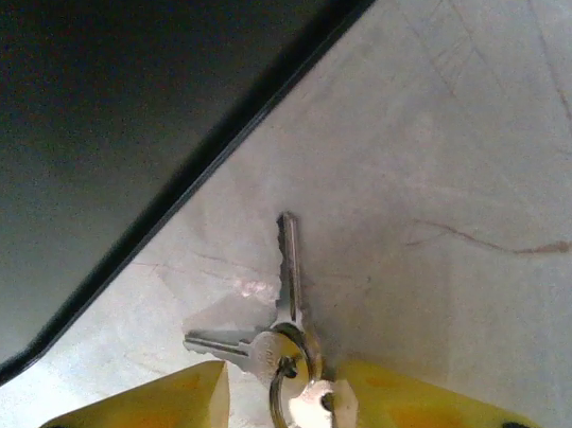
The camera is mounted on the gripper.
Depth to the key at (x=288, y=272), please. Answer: About 95 mm.
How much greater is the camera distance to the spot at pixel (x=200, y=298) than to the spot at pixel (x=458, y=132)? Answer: About 34 mm.
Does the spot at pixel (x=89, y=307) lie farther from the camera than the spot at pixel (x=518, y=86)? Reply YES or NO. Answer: YES.
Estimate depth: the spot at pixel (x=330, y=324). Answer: About 93 mm.
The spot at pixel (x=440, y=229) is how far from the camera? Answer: About 79 mm.
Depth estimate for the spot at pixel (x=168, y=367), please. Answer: About 119 mm.
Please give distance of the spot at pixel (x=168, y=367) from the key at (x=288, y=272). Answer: About 53 mm.
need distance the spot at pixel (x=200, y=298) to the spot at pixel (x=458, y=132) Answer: About 72 mm.
